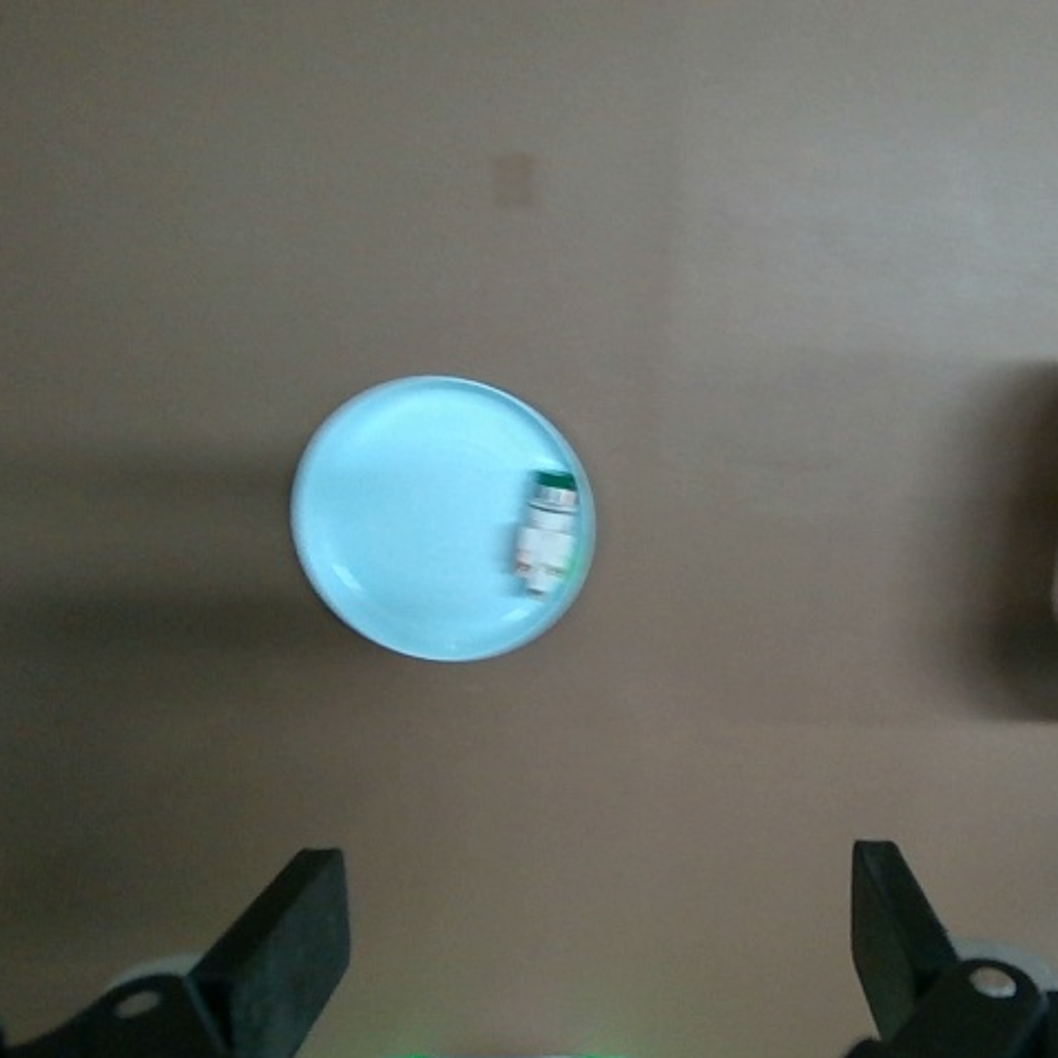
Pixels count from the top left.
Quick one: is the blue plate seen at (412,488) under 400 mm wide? Yes.
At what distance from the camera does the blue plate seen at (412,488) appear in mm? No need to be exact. Approx. 554 mm.
